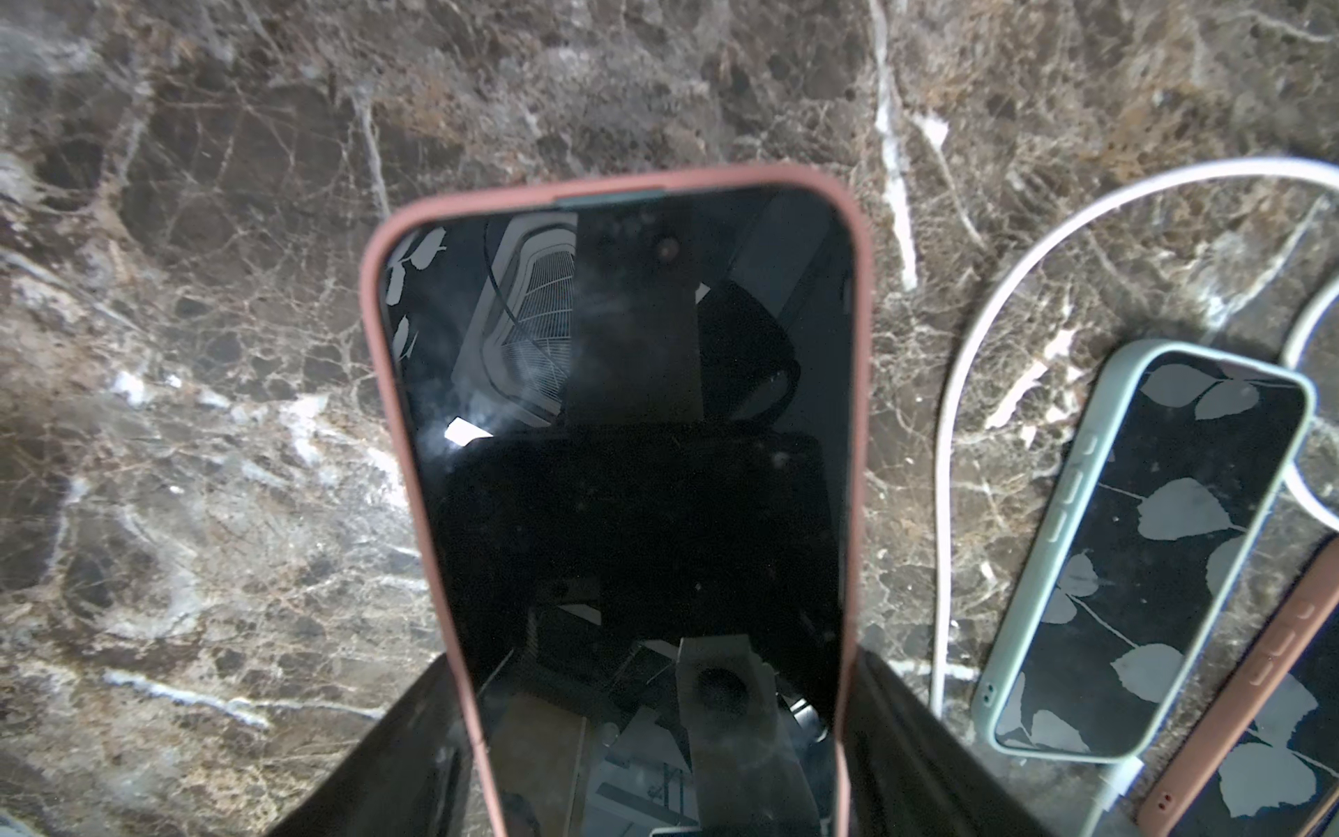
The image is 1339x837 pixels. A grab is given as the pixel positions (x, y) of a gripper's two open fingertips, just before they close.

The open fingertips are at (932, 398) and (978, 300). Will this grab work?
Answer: No

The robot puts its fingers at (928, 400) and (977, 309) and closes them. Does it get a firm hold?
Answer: No

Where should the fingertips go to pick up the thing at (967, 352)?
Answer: [[911, 341], [991, 369]]

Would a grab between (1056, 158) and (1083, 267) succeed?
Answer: Yes

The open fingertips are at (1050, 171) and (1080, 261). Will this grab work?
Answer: Yes

